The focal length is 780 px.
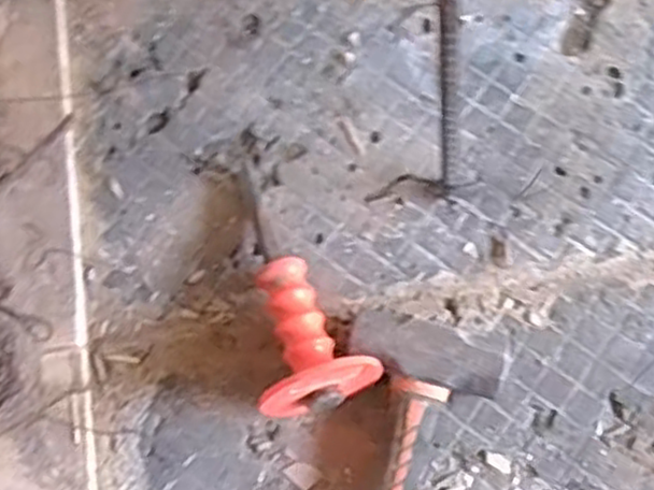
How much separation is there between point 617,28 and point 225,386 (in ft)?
1.291

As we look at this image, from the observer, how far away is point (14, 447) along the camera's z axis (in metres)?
0.529

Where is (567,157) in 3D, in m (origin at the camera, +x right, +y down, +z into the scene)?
(0.175, -0.064, 0.562)

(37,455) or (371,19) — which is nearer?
(37,455)

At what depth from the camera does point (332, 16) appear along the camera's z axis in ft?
1.976

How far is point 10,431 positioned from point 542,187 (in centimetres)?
40.5

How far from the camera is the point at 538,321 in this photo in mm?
534

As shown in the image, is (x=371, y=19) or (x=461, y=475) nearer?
(x=461, y=475)

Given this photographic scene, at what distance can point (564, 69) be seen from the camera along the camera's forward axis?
0.580 metres

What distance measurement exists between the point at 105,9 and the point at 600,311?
1.432 feet

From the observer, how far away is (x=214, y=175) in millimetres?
577

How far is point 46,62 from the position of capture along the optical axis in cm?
60.4

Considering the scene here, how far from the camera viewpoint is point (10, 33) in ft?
1.996

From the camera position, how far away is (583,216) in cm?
55.1

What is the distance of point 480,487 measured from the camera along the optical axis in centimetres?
51.0

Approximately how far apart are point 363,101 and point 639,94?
0.205 meters

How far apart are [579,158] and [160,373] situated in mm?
335

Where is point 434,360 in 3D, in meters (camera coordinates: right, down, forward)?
(0.068, 0.073, 0.491)

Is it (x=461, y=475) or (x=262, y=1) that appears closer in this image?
(x=461, y=475)

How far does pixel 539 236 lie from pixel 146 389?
0.965 ft

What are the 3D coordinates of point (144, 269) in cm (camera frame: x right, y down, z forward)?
(-13.0, 1.7, 56.2)
